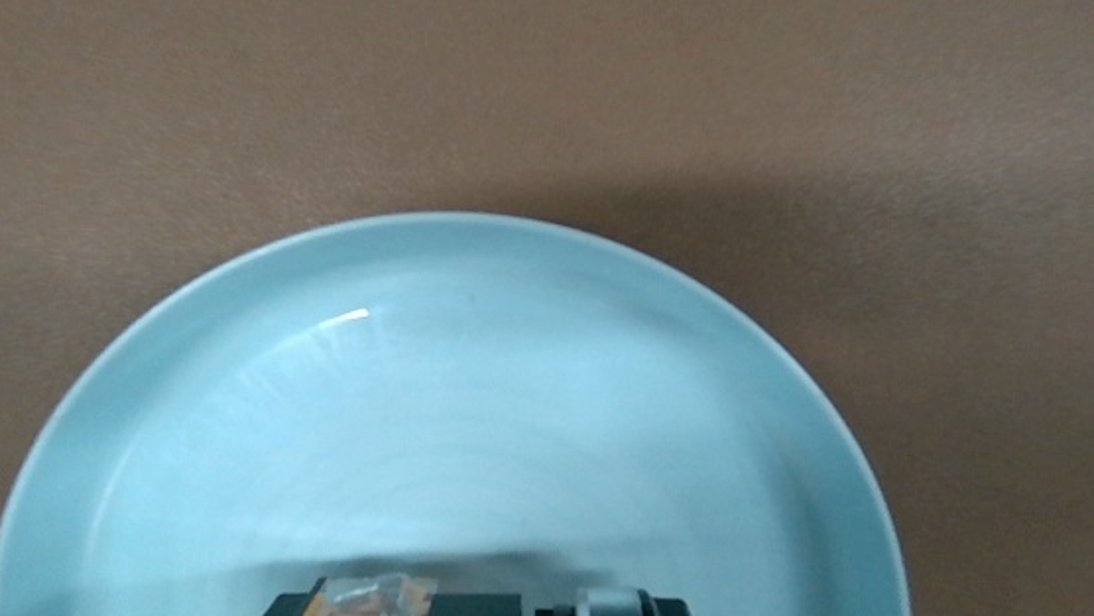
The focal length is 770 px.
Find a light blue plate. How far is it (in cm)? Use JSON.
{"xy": [485, 402], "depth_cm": 15.1}
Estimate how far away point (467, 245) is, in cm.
14.2
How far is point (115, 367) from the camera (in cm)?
14.4
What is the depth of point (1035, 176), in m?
0.156
